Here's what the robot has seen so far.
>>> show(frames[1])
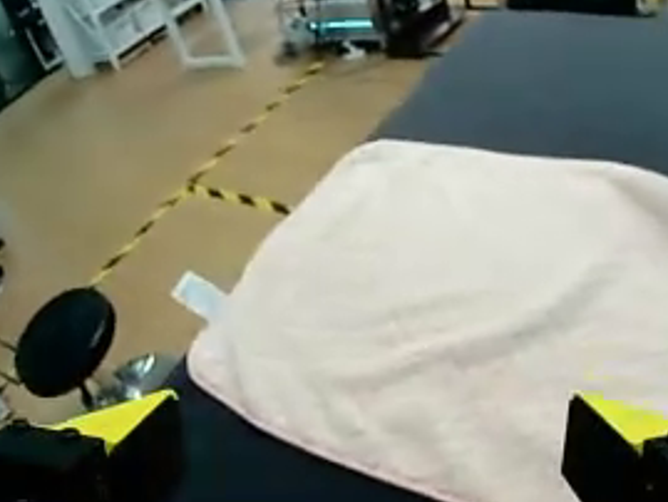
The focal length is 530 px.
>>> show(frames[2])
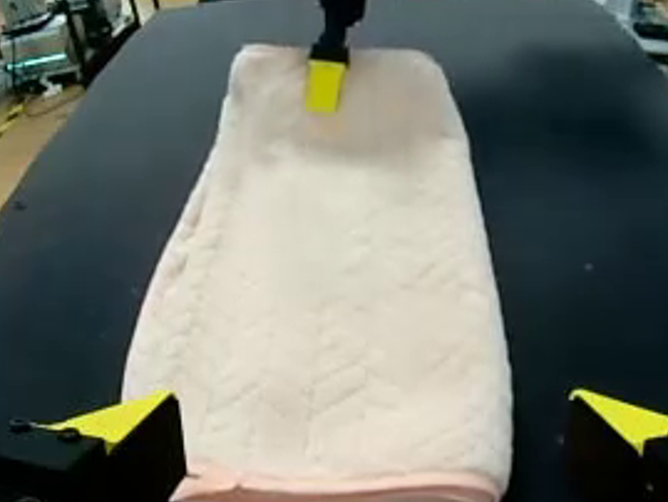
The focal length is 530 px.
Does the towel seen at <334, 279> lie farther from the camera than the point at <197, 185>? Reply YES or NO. NO.
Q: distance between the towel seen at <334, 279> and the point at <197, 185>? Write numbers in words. Seventeen centimetres.
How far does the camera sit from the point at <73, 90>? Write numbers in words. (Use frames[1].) Three hundred thirty-six centimetres.
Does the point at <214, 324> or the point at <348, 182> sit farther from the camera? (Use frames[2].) The point at <348, 182>.
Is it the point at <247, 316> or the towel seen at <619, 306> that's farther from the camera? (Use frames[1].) The point at <247, 316>.
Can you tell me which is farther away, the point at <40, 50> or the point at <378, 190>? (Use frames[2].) The point at <40, 50>.
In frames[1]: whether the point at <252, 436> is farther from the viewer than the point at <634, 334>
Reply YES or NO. YES.
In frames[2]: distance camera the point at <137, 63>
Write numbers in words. Fifty-nine centimetres.
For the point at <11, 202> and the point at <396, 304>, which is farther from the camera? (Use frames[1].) The point at <11, 202>.
